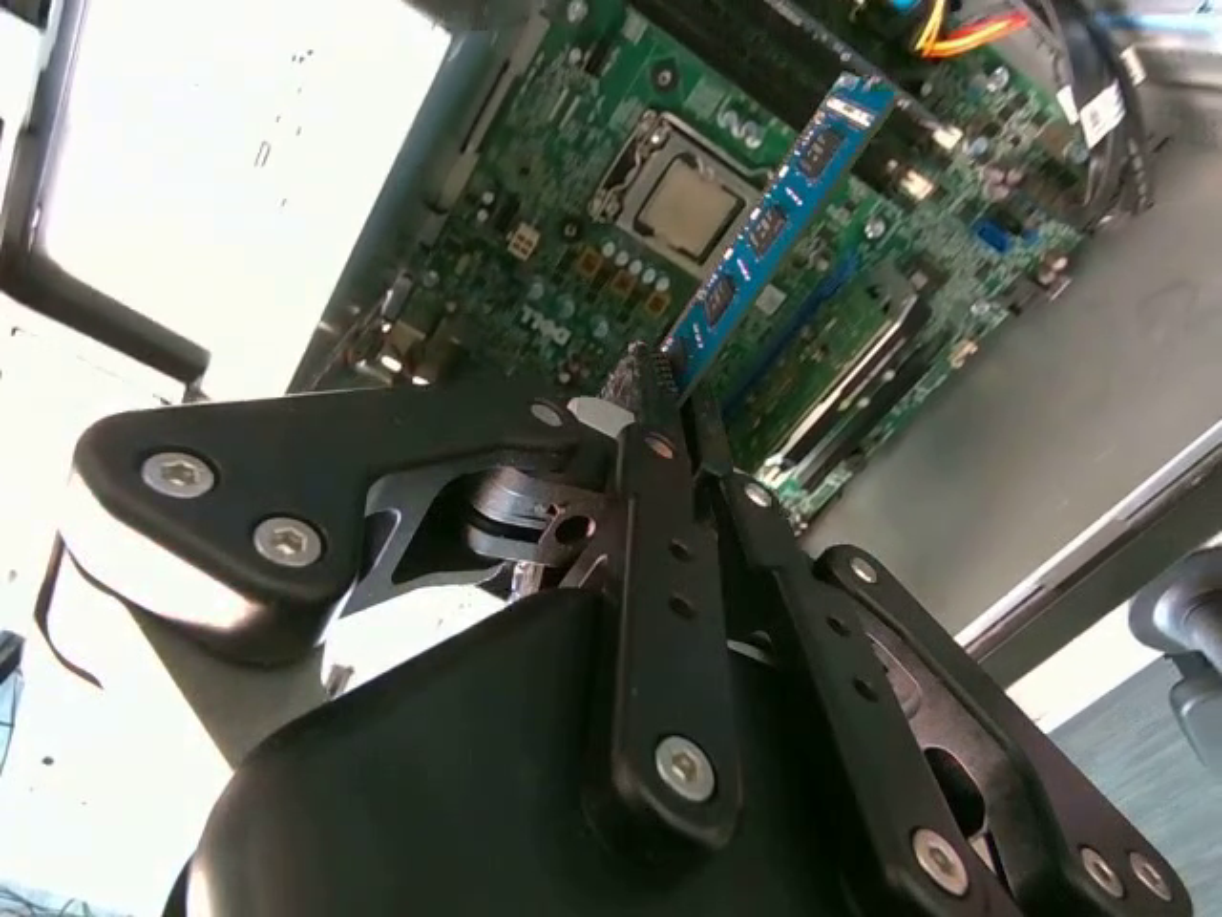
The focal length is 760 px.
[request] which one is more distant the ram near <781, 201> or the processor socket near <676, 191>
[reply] It's the processor socket.
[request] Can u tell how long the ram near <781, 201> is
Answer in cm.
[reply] 6.3cm or so.
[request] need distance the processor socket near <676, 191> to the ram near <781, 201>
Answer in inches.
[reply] It's about 7.4in.
